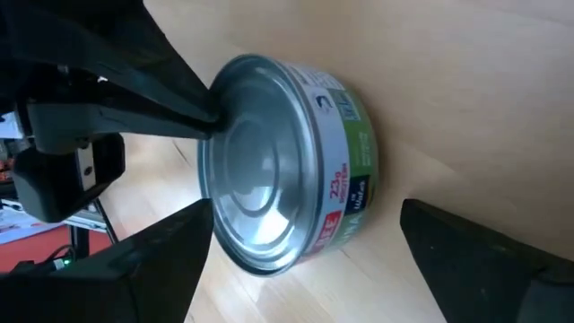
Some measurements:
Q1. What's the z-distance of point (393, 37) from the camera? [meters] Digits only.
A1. 0.097

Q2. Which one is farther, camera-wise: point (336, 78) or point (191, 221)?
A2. point (336, 78)

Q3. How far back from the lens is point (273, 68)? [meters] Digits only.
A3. 0.092

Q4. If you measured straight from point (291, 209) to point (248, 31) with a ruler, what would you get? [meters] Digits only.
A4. 0.098

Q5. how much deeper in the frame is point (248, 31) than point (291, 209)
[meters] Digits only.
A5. 0.052

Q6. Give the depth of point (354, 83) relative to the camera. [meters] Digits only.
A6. 0.110

